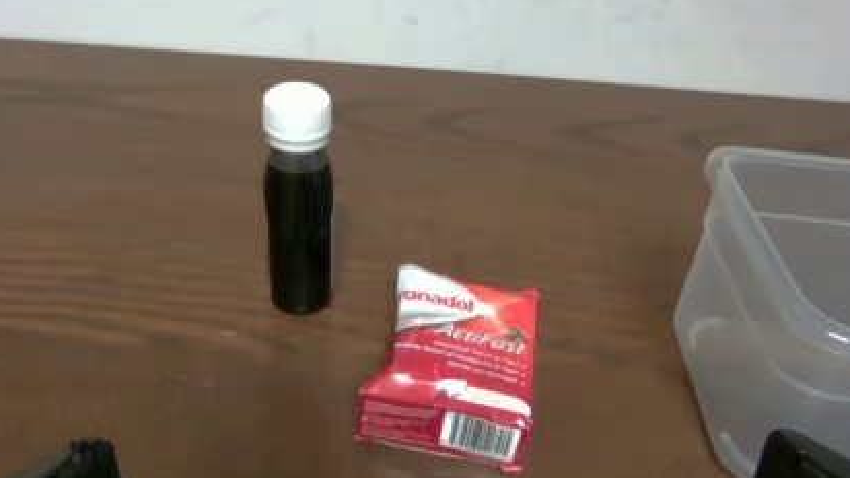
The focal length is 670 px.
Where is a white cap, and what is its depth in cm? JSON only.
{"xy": [297, 99], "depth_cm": 29.1}
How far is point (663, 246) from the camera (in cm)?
41.9
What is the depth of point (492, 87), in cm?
57.1
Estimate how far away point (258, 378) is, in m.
0.303
